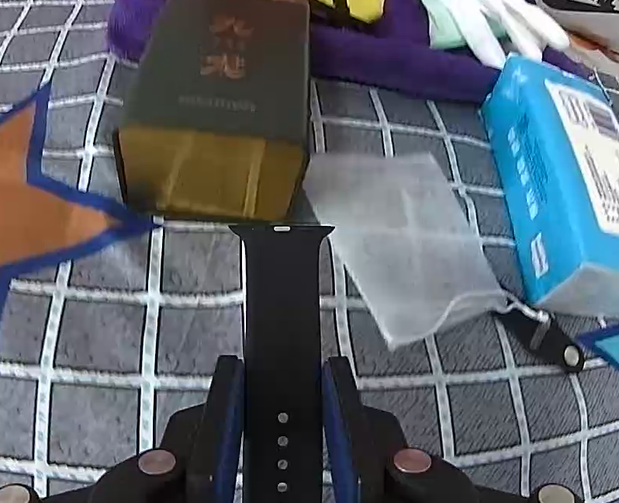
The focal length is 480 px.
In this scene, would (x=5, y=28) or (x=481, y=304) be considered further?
(x=5, y=28)

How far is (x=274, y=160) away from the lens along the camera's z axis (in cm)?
19.0

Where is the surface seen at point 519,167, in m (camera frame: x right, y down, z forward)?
(0.127, -0.050, 0.265)

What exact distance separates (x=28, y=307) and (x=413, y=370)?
6.88 inches

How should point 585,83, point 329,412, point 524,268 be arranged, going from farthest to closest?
point 585,83 → point 524,268 → point 329,412

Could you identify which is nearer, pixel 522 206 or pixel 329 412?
pixel 329 412

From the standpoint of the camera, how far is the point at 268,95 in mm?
191

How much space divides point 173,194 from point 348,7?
0.18 metres

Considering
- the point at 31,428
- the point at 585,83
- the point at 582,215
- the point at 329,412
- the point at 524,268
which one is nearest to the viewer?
the point at 329,412

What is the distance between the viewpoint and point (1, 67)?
247 millimetres

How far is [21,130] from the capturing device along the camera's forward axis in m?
0.23

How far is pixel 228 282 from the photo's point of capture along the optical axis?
211mm

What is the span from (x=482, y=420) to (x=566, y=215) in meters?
0.11

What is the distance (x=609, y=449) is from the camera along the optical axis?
0.691 ft

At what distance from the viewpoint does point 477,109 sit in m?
0.33

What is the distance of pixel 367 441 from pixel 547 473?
173 mm

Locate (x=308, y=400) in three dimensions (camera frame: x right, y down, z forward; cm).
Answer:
(0.0, 3.8, 11.8)

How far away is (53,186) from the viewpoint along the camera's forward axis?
21.3 centimetres

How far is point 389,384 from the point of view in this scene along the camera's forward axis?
0.668 ft

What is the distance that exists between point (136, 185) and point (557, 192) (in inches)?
8.22

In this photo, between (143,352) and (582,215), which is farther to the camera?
(582,215)

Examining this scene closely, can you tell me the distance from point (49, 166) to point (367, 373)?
18.8cm

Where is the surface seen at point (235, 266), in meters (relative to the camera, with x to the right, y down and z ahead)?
(-0.034, 0.007, 0.216)
